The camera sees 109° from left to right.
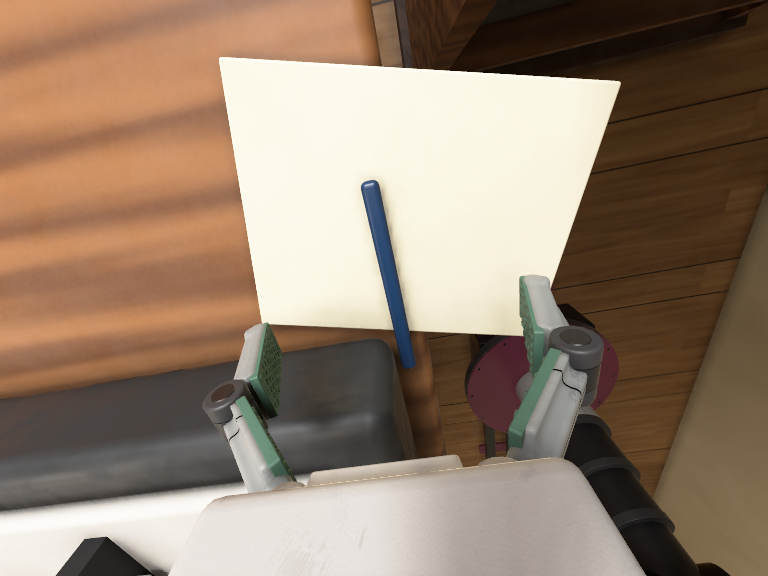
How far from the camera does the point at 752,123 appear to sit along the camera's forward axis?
799mm

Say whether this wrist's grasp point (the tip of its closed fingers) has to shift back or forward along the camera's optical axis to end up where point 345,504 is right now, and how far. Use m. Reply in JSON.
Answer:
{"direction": "back", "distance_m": 0.106}

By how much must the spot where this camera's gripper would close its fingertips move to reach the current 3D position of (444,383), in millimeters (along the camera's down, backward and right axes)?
(410, -1077, 265)

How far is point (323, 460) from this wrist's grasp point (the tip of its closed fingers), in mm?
94

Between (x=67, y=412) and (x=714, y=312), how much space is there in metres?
1.745

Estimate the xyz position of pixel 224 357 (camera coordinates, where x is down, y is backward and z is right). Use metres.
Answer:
(0.062, -0.245, -0.141)

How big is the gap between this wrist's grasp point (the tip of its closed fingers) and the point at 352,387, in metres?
0.056

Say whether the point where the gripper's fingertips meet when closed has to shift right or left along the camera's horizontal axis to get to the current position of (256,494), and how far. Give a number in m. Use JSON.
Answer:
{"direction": "left", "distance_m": 0.031}

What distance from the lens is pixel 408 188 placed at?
175 mm

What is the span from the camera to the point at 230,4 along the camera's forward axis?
0.144 m

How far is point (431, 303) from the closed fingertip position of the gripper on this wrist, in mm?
62

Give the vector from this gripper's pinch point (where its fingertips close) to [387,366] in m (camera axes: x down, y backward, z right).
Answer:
(0.039, -0.040, -0.002)

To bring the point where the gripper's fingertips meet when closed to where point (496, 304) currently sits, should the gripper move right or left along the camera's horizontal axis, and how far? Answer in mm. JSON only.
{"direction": "right", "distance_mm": 81}

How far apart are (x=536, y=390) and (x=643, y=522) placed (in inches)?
29.50

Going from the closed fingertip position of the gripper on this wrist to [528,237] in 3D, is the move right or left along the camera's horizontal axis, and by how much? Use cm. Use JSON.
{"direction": "right", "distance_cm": 9.4}

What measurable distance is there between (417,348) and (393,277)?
3.10 inches

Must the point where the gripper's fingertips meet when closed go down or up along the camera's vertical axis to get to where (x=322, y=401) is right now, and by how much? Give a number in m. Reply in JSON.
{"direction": "down", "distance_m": 0.053}

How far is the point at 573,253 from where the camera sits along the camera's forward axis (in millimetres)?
971

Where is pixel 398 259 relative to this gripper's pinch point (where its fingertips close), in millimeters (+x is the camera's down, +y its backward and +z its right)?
(-37, -38, 5)

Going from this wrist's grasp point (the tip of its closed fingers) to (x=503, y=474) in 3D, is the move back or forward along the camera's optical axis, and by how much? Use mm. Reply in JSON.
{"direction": "back", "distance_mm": 107}
